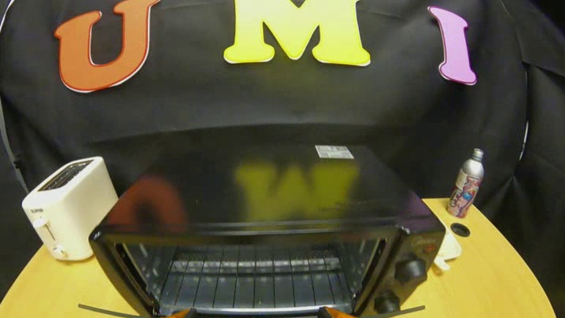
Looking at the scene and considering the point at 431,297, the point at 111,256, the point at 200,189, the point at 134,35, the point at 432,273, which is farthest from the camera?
the point at 134,35

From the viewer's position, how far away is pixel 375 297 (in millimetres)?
215

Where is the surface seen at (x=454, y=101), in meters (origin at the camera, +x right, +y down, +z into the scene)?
(0.474, -0.210, 0.569)

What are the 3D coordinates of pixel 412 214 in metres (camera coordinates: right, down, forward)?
(0.115, 0.049, 0.194)

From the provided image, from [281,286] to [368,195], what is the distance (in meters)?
0.17

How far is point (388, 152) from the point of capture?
612 millimetres

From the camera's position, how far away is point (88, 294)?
0.25 metres

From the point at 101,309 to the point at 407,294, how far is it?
418 mm

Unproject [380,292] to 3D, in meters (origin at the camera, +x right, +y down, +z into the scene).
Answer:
(0.106, 0.149, 0.211)

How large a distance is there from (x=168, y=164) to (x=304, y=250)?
22.3 centimetres

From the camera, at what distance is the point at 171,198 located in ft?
0.70

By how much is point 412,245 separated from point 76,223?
0.48 meters

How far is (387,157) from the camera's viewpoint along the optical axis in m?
0.61

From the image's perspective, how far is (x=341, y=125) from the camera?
578 mm

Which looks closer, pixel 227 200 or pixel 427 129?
pixel 227 200

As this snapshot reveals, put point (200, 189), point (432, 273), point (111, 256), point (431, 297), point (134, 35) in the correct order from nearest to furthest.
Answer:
point (111, 256), point (200, 189), point (431, 297), point (432, 273), point (134, 35)

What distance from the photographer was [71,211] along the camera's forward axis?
11.81 inches

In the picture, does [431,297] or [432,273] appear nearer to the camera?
[431,297]

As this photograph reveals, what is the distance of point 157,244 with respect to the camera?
6.58 inches

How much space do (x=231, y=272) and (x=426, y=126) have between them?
0.61 metres

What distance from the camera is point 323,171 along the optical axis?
270mm

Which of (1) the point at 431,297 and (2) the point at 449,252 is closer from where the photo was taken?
(1) the point at 431,297

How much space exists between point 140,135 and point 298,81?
0.38m
